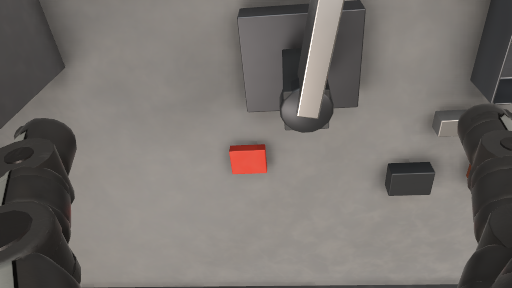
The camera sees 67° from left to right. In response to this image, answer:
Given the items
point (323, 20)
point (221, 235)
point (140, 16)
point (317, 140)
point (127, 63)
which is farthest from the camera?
point (221, 235)

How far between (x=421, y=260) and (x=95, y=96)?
701 millimetres

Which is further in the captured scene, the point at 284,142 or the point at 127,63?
the point at 284,142

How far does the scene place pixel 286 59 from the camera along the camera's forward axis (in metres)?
0.48

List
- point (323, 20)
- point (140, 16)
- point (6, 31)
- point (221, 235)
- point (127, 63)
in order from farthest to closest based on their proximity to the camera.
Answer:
1. point (221, 235)
2. point (127, 63)
3. point (140, 16)
4. point (6, 31)
5. point (323, 20)

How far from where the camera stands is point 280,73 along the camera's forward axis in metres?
0.53

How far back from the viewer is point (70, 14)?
1.760ft

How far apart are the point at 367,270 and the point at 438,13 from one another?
545mm

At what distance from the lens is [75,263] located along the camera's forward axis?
0.10m

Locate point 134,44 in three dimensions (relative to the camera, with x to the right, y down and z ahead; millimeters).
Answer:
(-175, -143, 558)

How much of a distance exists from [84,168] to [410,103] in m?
0.56

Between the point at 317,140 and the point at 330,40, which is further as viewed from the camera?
the point at 317,140

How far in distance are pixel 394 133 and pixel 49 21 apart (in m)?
0.54

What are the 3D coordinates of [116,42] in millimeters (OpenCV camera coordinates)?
(-200, -146, 557)

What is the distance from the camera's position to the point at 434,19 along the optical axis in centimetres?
51.8

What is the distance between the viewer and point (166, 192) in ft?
2.38

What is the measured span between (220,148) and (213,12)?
22.9 cm

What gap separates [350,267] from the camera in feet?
2.71

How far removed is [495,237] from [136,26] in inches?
21.33

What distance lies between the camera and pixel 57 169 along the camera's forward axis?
0.384 feet

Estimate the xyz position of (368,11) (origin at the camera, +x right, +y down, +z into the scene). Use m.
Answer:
(0.149, -0.176, 0.516)

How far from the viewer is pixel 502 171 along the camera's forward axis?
98 millimetres

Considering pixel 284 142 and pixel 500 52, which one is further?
pixel 284 142
